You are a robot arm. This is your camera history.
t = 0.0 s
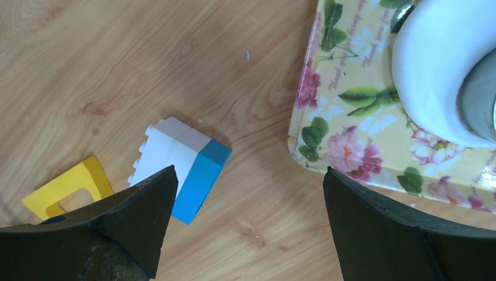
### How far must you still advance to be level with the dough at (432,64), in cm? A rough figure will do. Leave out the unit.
5

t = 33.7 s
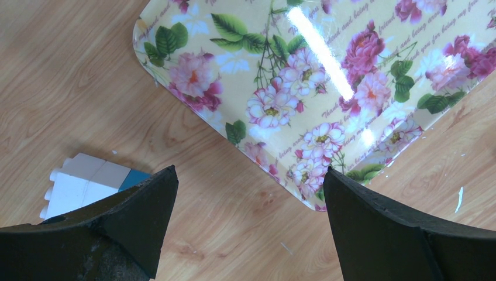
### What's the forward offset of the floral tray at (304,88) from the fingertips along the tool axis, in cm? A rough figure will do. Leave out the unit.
8

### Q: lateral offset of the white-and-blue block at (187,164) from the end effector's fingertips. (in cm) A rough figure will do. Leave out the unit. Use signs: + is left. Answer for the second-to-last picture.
+5

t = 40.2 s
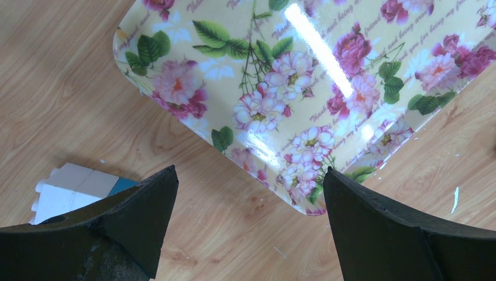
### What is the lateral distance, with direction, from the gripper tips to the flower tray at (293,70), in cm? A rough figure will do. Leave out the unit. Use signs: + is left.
-3

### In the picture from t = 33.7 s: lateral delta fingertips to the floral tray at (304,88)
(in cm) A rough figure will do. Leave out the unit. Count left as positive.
-4

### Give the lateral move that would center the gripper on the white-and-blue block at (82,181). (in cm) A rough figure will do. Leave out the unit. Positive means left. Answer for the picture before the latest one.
+11

